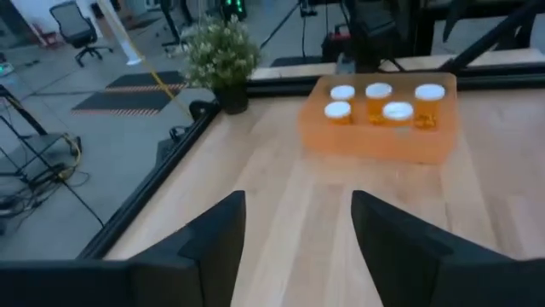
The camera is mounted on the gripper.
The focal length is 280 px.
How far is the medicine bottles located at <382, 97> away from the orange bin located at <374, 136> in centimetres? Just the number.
10.1
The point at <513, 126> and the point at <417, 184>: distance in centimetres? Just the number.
21.3
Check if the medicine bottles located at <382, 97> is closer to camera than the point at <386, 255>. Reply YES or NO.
NO
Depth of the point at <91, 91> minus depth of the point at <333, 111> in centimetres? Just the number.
312.5
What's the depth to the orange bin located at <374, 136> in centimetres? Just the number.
43.4
